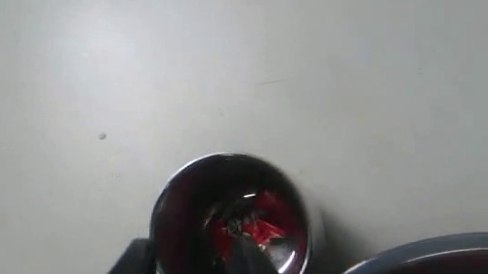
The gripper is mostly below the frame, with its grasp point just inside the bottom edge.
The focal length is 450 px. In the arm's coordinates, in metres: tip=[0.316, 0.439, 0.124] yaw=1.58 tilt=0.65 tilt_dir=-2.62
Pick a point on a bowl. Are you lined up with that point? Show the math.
Bowl: pixel (212, 177)
Spot straight below the gripper: (275, 256)
Offset right in the picture: about -0.019 m
Offset up in the picture: about 0.036 m
Picture right, in the arm's axes = (cos(yaw), sin(yaw)) = (cos(1.58), sin(1.58)) = (-0.009, 1.000)
Picture up, in the arm's axes = (-sin(yaw), cos(yaw)) = (-1.000, -0.009)
Move = offset right * picture right + offset up * picture up = -0.019 * (-0.009, 1.000) + 0.036 * (-1.000, -0.009) = (-0.036, -0.019) m
New position = tip + move = (0.316, 0.439) + (-0.036, -0.019) = (0.280, 0.420) m
Distance to move = sqrt((-0.036)^2 + (-0.019)^2) = 0.041 m
Lined up (within 0.02 m)? 0.041 >= 0.02, so no
